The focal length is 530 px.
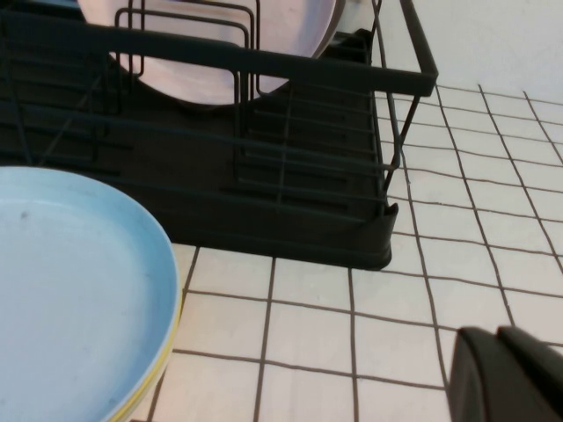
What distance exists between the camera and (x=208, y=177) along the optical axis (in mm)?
360

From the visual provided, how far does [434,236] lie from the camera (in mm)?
361

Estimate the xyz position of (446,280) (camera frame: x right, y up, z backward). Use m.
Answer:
(0.107, -0.040, -0.331)

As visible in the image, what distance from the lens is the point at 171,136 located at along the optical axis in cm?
38.9

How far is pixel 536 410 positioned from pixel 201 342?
0.209 m

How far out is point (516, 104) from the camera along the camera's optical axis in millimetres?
524

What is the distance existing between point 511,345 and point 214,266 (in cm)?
22.1

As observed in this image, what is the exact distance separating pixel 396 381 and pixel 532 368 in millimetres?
187

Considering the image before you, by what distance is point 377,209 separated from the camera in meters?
0.347

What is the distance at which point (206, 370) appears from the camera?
26.2 cm

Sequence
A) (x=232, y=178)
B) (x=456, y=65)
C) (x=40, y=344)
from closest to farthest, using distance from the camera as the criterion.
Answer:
1. (x=40, y=344)
2. (x=232, y=178)
3. (x=456, y=65)

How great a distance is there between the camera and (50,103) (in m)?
0.410

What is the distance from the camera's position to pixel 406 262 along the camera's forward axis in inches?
13.21

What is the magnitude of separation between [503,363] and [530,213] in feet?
1.118

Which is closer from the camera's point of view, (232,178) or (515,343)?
(515,343)

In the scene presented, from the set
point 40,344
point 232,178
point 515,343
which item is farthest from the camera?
point 232,178

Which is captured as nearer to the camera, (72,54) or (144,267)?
(144,267)

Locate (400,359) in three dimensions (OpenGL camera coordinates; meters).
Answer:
(0.067, -0.075, -0.282)

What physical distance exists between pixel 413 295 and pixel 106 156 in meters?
0.222

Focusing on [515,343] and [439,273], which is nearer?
[515,343]

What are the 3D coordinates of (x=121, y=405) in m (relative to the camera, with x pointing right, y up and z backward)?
(-0.059, -0.073, -0.208)

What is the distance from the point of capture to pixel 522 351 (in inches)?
3.94

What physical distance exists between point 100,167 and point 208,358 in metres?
0.160
